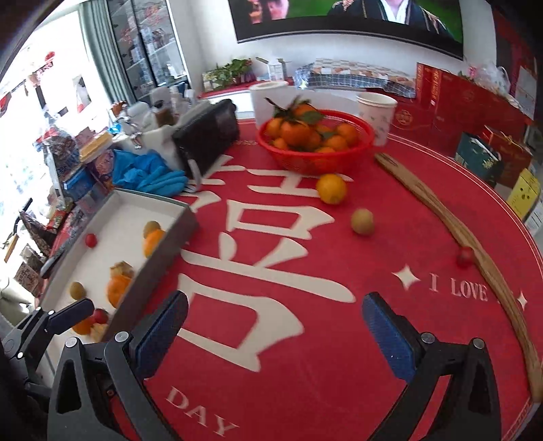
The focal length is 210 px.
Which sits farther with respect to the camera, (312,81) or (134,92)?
(134,92)

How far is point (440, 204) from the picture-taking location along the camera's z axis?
197mm

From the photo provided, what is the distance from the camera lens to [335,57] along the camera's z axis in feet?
3.792

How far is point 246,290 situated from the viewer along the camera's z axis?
182 millimetres

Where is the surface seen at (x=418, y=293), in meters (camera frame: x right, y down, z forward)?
(0.129, 0.055, 0.149)

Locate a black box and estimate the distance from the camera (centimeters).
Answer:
(207, 136), 29.7 centimeters

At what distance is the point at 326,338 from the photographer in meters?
0.144

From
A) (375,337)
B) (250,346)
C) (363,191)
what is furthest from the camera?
(363,191)

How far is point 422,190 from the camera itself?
0.707ft

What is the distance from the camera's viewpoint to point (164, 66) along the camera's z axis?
141.3cm

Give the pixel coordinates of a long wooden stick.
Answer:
(475, 244)

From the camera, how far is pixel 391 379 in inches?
4.34

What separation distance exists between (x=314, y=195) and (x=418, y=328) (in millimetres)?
186

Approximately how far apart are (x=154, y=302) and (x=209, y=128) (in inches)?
10.52

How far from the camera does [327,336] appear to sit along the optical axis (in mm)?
145

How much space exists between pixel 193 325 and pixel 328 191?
7.37 inches

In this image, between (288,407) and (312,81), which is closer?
(288,407)

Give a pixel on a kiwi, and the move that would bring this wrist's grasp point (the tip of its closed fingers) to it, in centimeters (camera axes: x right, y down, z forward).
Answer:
(362,221), offset (8.3, -4.6, 5.6)

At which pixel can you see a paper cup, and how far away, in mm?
(377, 115), 261 mm

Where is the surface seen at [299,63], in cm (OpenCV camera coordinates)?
(20.7, -136.6, 128.8)

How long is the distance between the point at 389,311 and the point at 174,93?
39.9 centimetres
